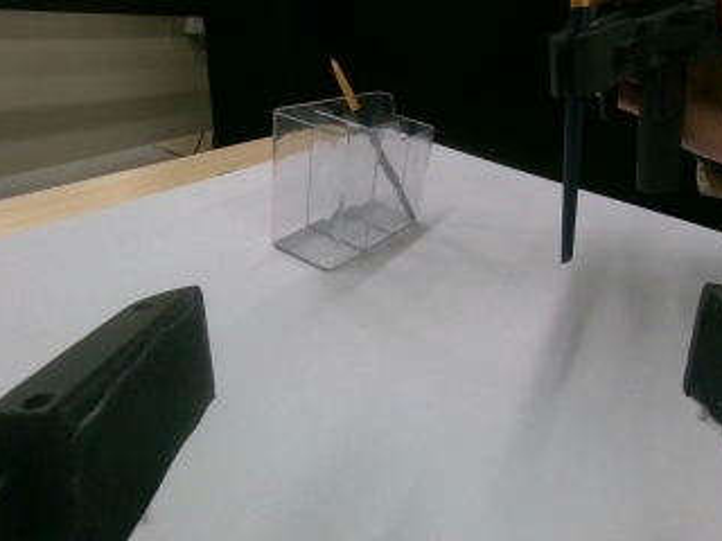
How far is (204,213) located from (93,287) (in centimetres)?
11.7

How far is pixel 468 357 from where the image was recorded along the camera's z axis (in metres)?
0.286

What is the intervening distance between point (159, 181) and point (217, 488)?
0.362 metres

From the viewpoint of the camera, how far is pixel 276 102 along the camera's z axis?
1428mm

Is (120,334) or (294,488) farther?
(294,488)

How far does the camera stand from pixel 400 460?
222mm

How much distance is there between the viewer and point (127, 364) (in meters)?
0.068

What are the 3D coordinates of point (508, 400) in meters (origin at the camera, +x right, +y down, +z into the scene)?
(0.080, 0.070, 0.260)

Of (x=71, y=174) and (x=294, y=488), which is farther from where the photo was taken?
(x=71, y=174)

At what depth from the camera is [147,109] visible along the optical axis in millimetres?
1647

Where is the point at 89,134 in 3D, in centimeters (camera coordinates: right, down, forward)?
(-80.7, -40.8, 152.1)

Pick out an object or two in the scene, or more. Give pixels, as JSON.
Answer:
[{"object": "brush", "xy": [569, 170]}]

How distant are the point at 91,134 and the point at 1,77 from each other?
26.5 centimetres

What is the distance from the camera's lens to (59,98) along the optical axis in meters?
1.413

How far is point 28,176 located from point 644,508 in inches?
64.83

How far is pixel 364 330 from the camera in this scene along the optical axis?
299 millimetres

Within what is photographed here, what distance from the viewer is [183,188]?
440 mm
